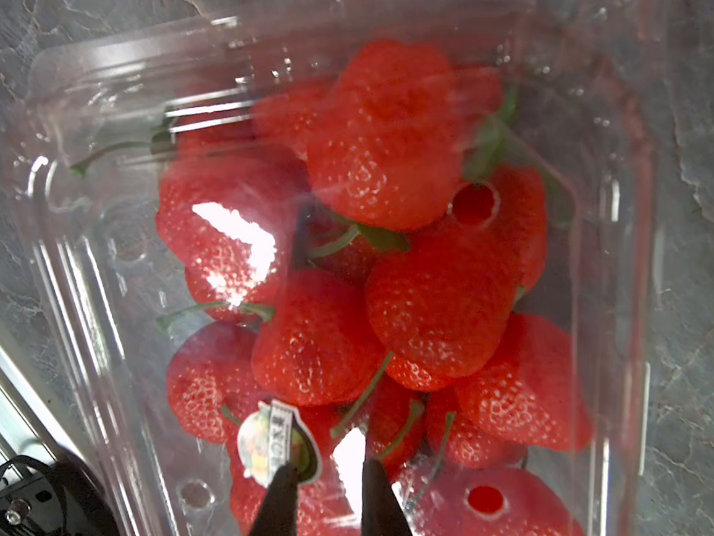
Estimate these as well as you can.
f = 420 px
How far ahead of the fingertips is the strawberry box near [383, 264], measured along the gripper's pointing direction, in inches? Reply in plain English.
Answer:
Looking down the gripper's axis, the fingertips are behind the strawberry box near [383, 264] by 1.4 inches.
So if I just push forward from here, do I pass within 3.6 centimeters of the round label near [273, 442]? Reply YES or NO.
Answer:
YES.
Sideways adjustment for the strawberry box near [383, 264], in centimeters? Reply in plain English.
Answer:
Compared with the fingertips, the strawberry box near [383, 264] sits off to the side by 1.4 centimeters to the right.
